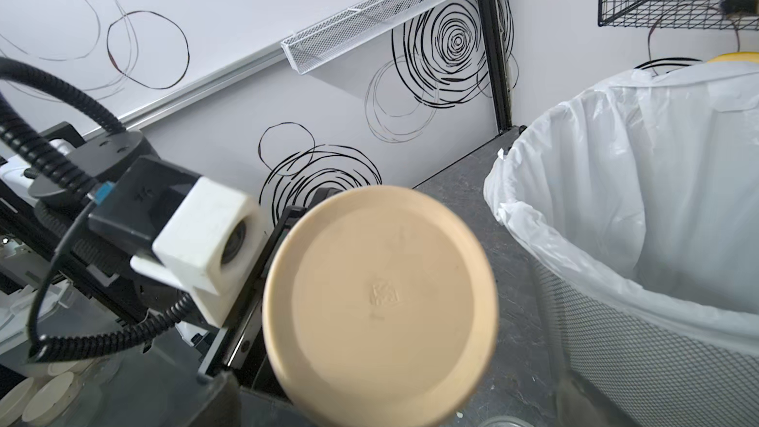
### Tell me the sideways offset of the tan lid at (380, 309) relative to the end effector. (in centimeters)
left: 0.7 cm

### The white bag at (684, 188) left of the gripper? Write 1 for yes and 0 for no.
0

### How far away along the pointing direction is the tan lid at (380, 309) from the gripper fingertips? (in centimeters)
2.2 cm

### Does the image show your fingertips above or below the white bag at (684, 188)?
below

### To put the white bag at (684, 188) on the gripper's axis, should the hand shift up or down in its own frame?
down

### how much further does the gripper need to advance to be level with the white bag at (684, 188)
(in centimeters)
23.9 cm

